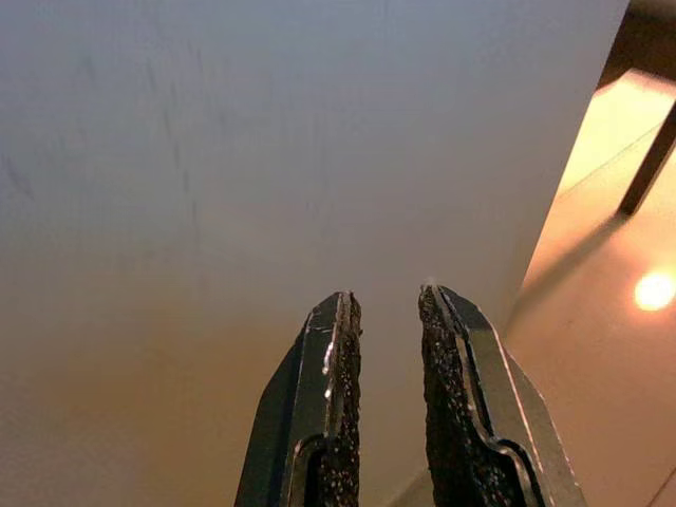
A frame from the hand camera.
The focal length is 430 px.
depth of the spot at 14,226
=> 11.9 centimetres
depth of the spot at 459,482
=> 6.8 centimetres
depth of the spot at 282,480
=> 6.1 centimetres
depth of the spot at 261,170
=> 16.1 centimetres
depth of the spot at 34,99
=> 10.7 centimetres
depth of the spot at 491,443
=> 6.4 centimetres
